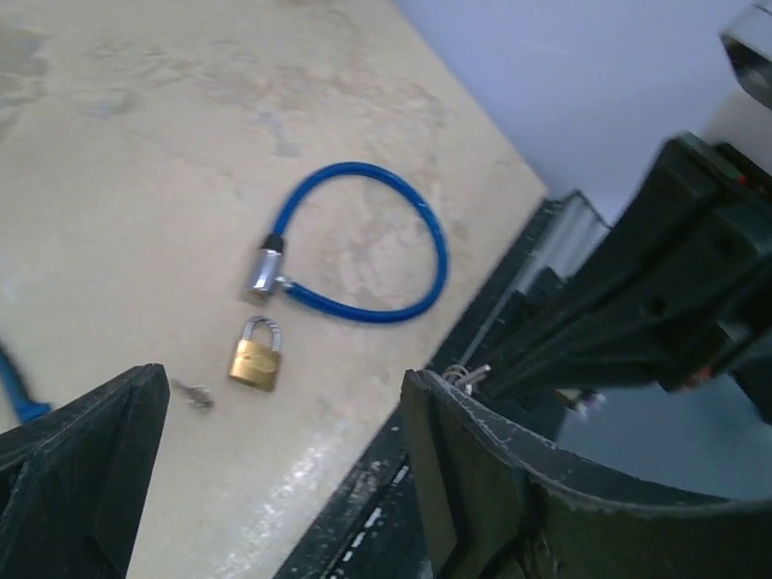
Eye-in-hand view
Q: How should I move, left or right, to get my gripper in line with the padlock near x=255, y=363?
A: left
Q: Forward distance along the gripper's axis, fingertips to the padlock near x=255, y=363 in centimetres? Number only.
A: 14.4
